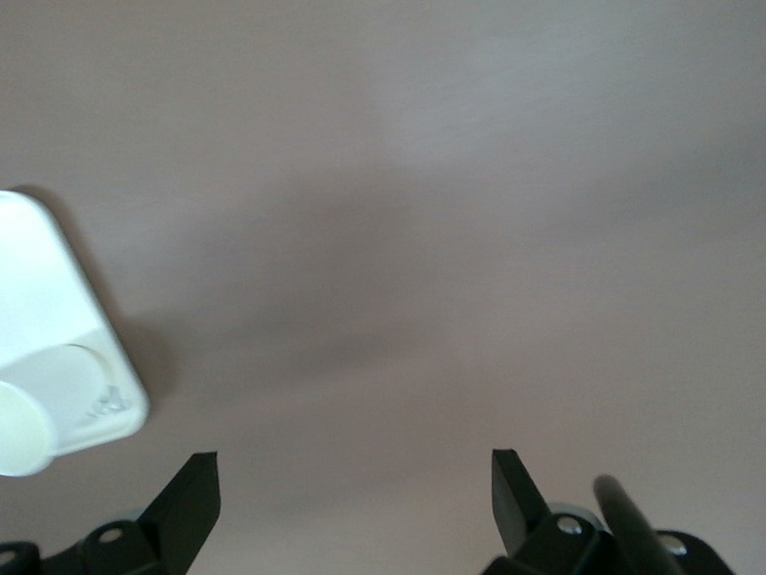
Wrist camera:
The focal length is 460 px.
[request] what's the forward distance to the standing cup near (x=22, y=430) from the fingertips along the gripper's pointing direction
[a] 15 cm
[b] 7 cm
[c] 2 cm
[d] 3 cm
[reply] a
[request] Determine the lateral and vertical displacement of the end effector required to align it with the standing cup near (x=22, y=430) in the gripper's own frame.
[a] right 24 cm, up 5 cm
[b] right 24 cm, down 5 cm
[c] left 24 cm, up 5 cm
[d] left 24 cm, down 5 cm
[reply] d
